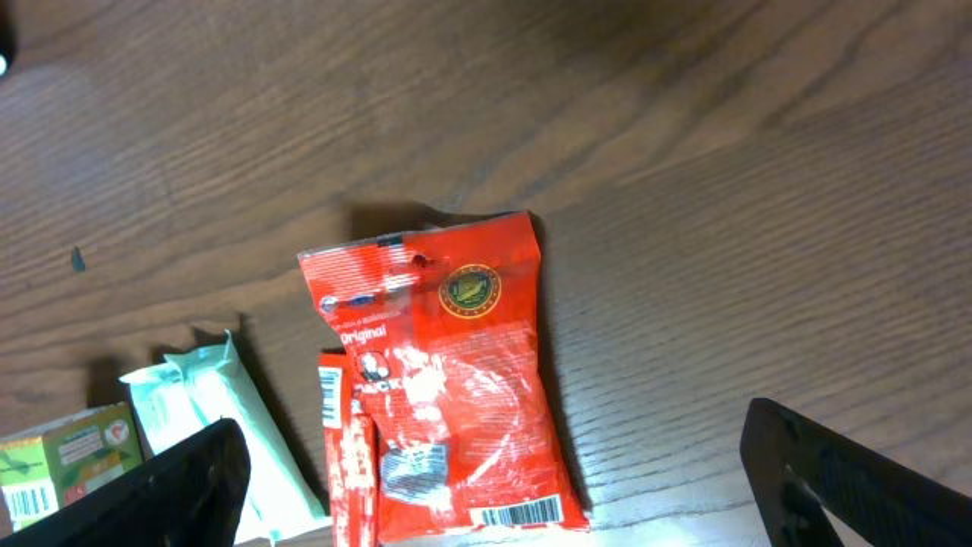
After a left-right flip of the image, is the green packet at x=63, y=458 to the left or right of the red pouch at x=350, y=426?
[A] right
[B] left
[A] right
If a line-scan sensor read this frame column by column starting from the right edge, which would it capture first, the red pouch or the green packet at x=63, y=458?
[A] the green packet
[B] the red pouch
[B] the red pouch
